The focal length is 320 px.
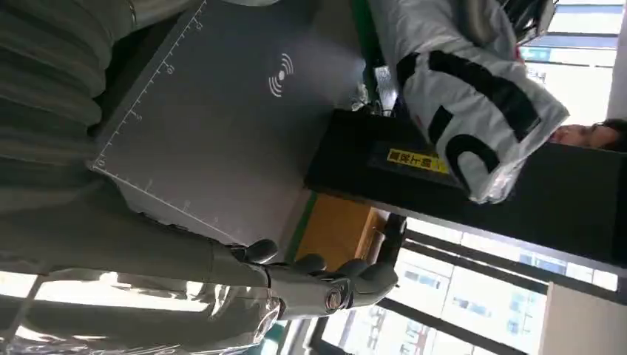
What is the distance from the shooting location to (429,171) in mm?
465

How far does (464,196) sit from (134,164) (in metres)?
0.40

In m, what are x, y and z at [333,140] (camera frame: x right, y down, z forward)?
(0.034, -0.067, 0.542)

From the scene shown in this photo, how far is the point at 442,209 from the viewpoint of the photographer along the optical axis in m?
0.44

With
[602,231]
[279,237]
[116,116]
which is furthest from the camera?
[279,237]

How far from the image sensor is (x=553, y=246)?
1.246ft

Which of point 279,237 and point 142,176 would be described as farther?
point 279,237

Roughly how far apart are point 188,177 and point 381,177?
0.28 m

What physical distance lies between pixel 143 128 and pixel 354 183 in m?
0.32

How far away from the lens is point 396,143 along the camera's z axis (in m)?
0.50

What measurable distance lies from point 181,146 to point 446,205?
0.34m

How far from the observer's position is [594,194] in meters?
0.38

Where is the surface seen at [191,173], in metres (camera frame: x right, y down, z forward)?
(-0.121, -0.006, 0.316)

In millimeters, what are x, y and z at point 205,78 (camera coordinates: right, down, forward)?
(-103, -97, 303)

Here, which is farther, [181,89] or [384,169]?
[384,169]

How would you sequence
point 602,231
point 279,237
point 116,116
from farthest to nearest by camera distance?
point 279,237 → point 602,231 → point 116,116

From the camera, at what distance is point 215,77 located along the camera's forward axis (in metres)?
0.31

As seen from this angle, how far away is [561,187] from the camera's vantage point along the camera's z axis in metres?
0.40

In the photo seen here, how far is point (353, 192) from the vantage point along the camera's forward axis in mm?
495

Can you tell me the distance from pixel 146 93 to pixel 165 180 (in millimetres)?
78

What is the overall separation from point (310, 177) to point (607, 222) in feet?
1.27

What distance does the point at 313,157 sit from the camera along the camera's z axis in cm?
54.2
